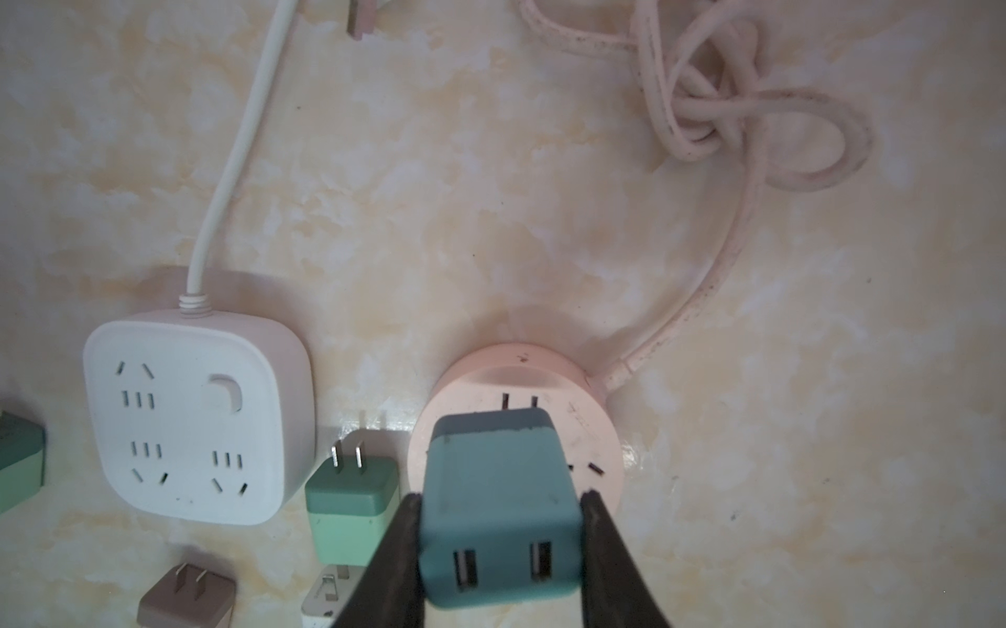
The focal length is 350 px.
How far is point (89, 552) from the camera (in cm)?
22.9
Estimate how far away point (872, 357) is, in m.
0.169
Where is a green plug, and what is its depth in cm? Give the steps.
Location: (351, 493)
Edge pixels: (327, 563), (364, 459)
Span in pixels = √((364 − 327)² + (563 − 459)²) = 110 px
Physical span ≈ 5.5 cm
Depth = focal length × physical span ÷ span in pixels = 350 × 5.5 ÷ 110 = 17.5 cm
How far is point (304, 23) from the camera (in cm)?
15.5
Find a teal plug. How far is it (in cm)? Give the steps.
Location: (501, 517)
Edge pixels: (420, 514), (577, 500)
Span in pixels = √((577 − 420)² + (514 − 500)²) = 158 px
Physical span ≈ 3.7 cm
Depth = focal length × physical span ÷ span in pixels = 350 × 3.7 ÷ 158 = 8.2 cm
